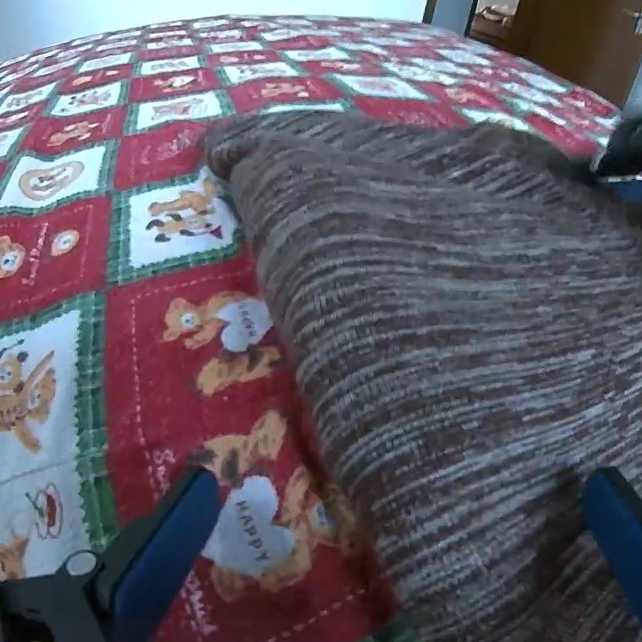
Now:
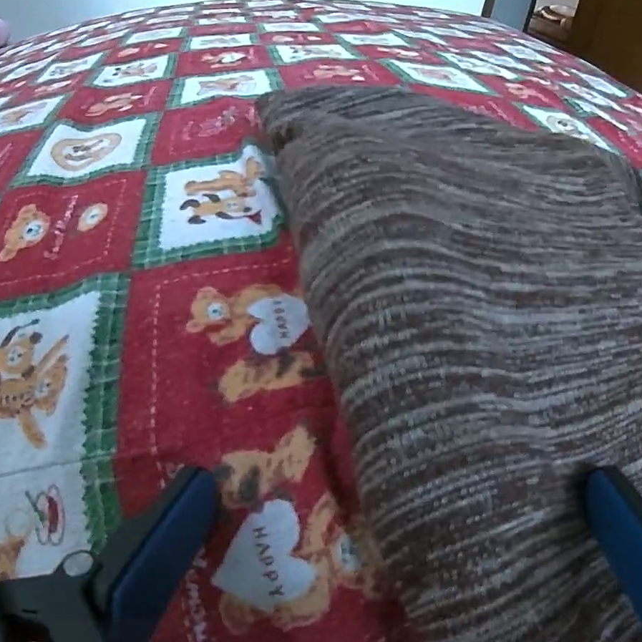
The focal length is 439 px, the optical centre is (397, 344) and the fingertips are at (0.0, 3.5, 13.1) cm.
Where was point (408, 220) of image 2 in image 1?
[339, 218]
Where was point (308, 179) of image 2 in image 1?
[253, 195]
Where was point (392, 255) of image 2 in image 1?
[326, 250]
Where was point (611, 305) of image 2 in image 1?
[543, 281]
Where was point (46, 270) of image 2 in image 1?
[25, 294]
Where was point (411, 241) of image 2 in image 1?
[343, 235]
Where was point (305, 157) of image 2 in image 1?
[248, 175]
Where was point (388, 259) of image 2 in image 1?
[323, 254]
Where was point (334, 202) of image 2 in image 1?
[276, 212]
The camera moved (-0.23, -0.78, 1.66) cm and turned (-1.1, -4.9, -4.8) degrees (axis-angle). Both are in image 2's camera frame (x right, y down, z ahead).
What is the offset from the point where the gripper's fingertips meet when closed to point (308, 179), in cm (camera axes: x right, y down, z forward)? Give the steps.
Same point in image 1: (253, 195)
Lens distortion: too large to triangulate
Depth by eye ≈ 14.5 cm
Right of the camera ≈ -3.1 cm
Down from the camera ≈ -5.8 cm
From the fingertips = (right, down, depth) - fingertips = (-3.1, -5.8, 14.5) - (0.0, 3.5, 13.1) = (-3.1, -9.3, 1.4) cm
Between the fingers? no
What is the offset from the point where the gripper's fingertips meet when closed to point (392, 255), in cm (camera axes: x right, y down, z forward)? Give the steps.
Same point in image 1: (326, 250)
Lens distortion: too large to triangulate
Depth by eye ≈ 12.0 cm
Right of the camera = (x - centre x) × depth / focal length = (392 - 397) × 12.0 / 439 = -0.1 cm
Down from the camera = (y - centre y) × depth / focal length = (255 - 344) × 12.0 / 439 = -2.4 cm
From the fingertips = (right, down, depth) - fingertips = (-0.1, -2.4, 12.0) - (0.0, 3.5, 13.1) = (-0.1, -5.9, -1.1) cm
Between the fingers? no
